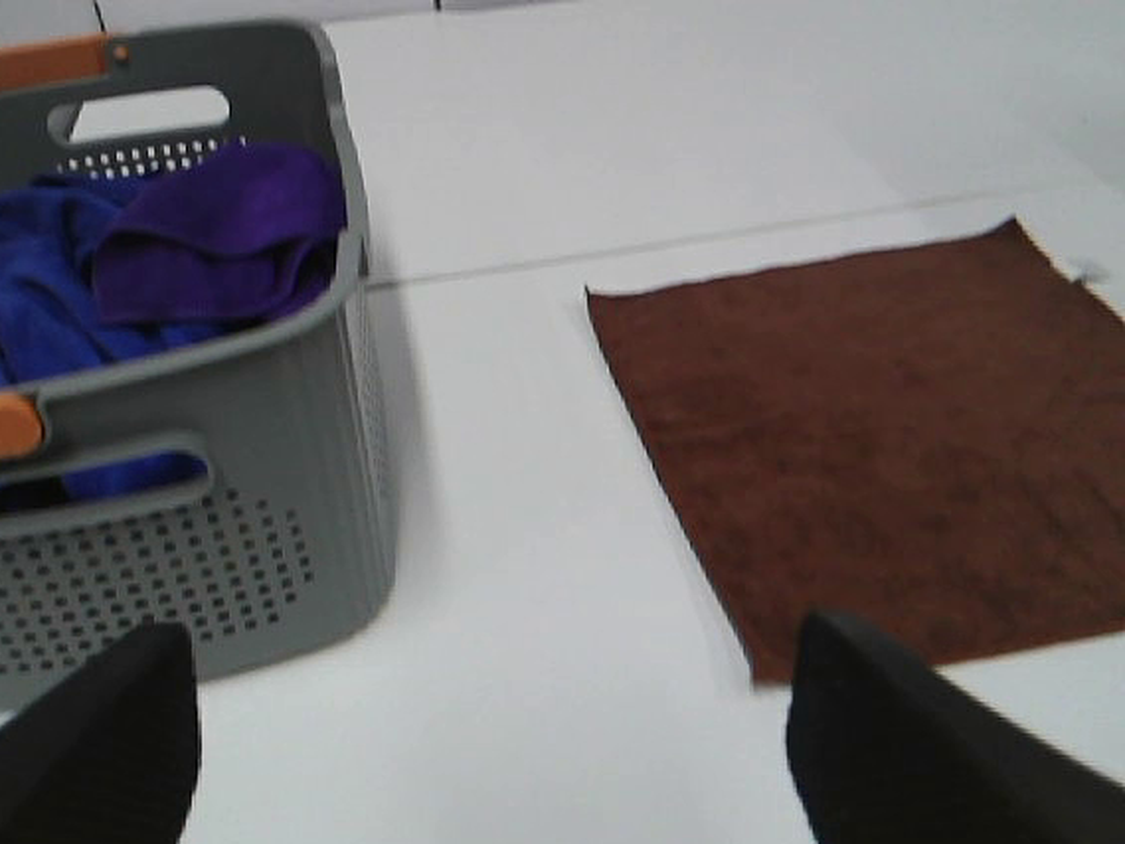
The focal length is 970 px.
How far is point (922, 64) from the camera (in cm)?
95.4
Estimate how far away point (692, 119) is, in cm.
90.9
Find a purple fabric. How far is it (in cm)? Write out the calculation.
Position in the image: (230, 238)
Opposite edges: (215, 154), (222, 320)
Span in the image = √((222 − 215)² + (320 − 154)²) = 166 px
Actual span ≈ 9.8 cm
Distance = focal length × actual span ÷ span in the image = 970 × 9.8 ÷ 166 = 57.3 cm
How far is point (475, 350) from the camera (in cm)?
66.4
